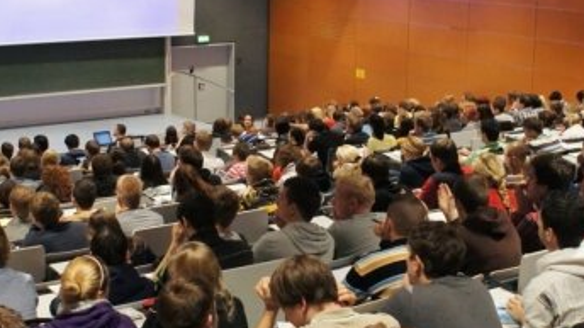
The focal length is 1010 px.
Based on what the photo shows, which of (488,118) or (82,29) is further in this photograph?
(82,29)

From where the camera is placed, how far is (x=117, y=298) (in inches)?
191

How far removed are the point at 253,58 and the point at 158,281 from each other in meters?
13.5

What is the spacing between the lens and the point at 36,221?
6187 mm

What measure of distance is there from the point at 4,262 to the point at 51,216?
1.32m

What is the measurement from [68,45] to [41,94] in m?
0.90

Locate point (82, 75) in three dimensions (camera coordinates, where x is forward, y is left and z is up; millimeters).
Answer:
(16355, 3413, 1437)

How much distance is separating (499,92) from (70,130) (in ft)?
21.9

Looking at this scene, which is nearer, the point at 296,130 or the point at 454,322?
the point at 454,322

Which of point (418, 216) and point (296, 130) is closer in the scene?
point (418, 216)

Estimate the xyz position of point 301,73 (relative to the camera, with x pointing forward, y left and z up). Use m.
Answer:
(17.75, -0.16, 1.58)

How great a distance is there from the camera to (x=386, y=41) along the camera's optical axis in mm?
16039

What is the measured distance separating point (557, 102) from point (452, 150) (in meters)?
4.37

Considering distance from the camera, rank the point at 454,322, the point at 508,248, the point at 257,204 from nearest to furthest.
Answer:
the point at 454,322 → the point at 508,248 → the point at 257,204

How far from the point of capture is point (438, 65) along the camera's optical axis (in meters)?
15.2

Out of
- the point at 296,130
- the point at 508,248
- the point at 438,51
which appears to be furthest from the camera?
the point at 438,51

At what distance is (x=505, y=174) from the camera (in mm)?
7225

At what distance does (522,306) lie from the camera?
4143mm

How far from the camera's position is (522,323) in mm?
4100

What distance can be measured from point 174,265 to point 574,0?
33.8 feet

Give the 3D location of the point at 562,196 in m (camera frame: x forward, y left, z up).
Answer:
(4.36, -1.15, -0.14)

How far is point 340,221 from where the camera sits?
5.67 meters

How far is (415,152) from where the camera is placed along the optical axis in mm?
7827
